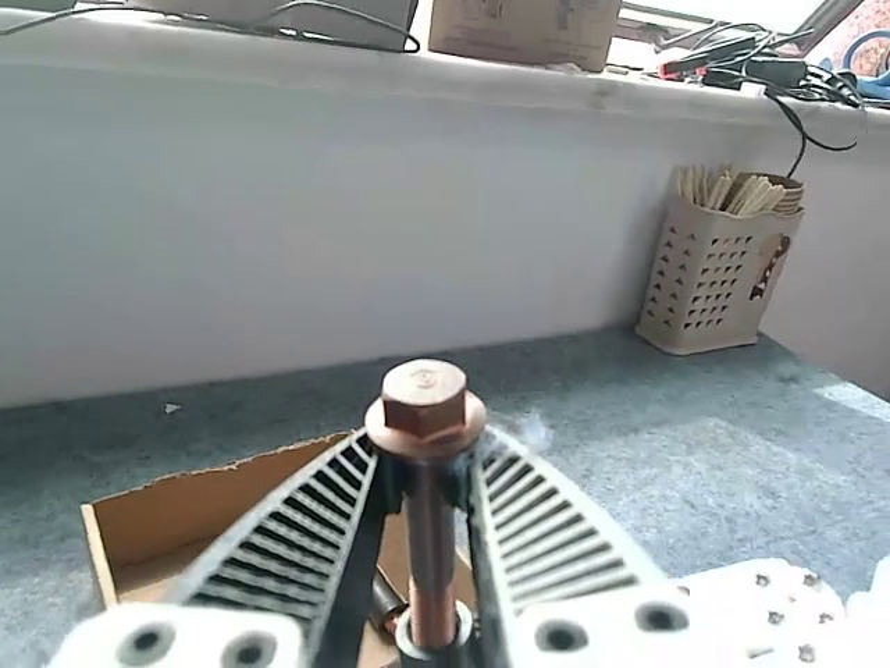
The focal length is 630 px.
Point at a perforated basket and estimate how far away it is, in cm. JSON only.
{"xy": [712, 266], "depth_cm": 63.7}
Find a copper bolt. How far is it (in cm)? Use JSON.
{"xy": [429, 535], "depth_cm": 12.5}
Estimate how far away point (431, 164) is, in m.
0.522
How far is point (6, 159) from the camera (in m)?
0.390
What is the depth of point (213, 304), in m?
0.493
